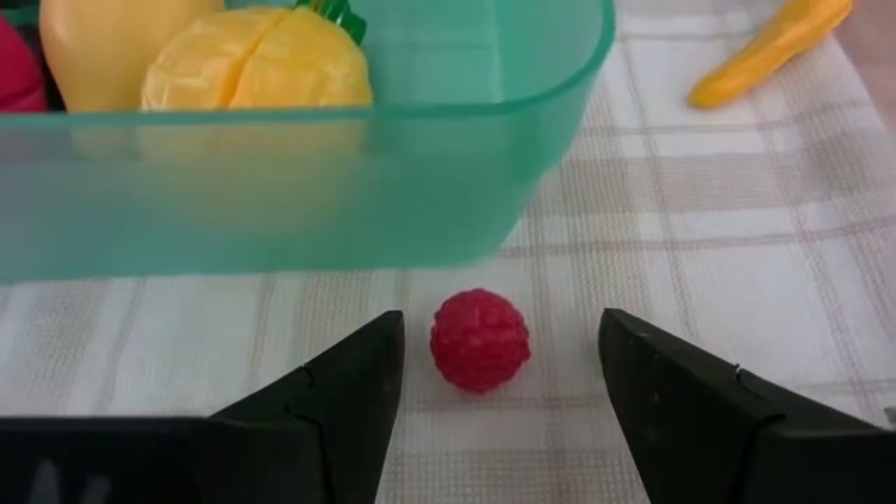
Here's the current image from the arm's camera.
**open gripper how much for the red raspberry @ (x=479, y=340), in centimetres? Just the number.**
2.2

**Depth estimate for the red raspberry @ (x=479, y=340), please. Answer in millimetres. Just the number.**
97

